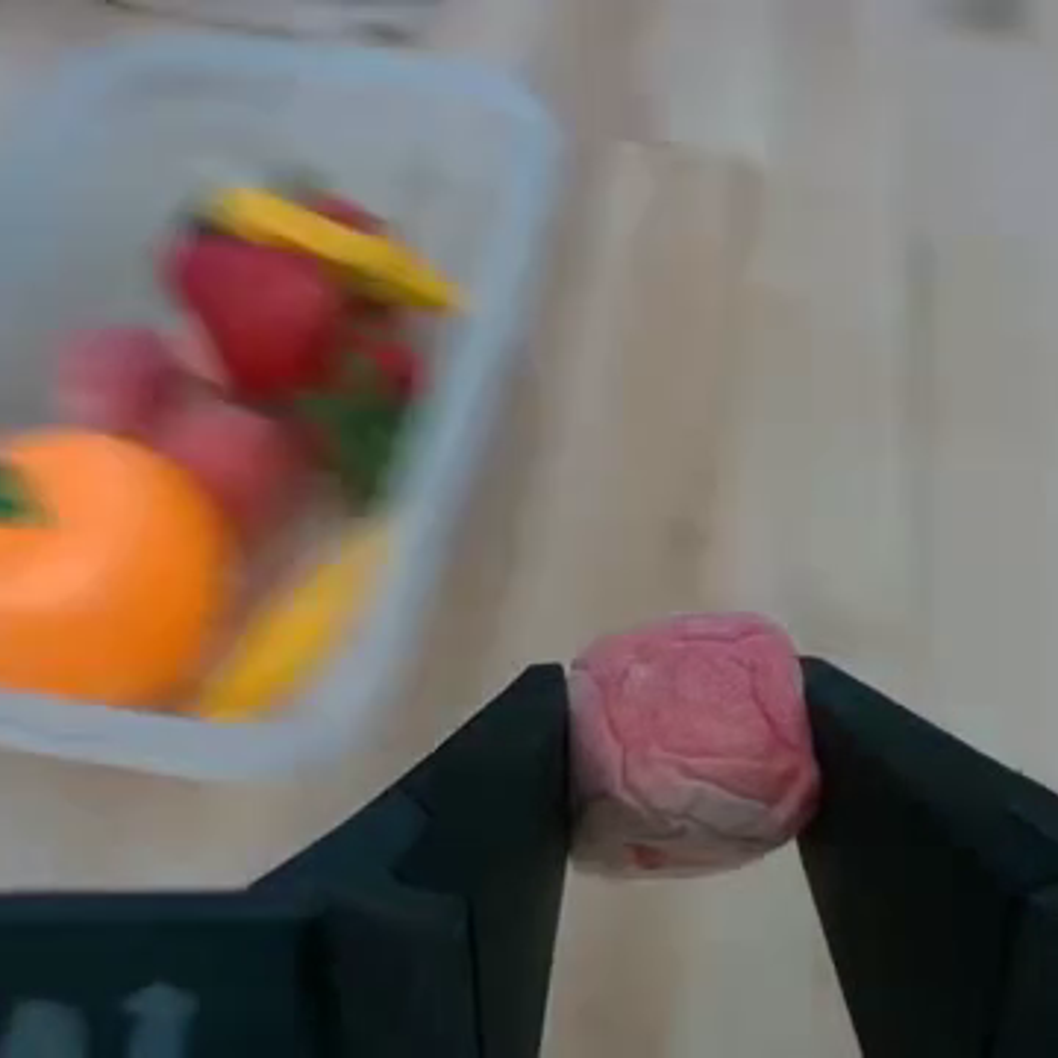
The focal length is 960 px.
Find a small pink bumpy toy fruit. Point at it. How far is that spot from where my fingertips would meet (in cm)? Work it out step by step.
Where the fingertips would meet: at (673, 705), depth ≈ 11.0 cm
Small pink bumpy toy fruit: at (692, 742), depth ≈ 8.8 cm
Ahead = object depth - fingertip depth = 8.8 - 11.0 = -2.2 cm
Right of the fingertips ≈ 0.0 cm
Down from the fingertips ≈ 0.0 cm
Straight-line distance = √(ahead² + right² + down²) = √((-2.2)² + 0.0² + 0.0²) = 2.2 cm
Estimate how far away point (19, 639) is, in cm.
16.2
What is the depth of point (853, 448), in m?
0.237
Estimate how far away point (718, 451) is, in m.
0.236
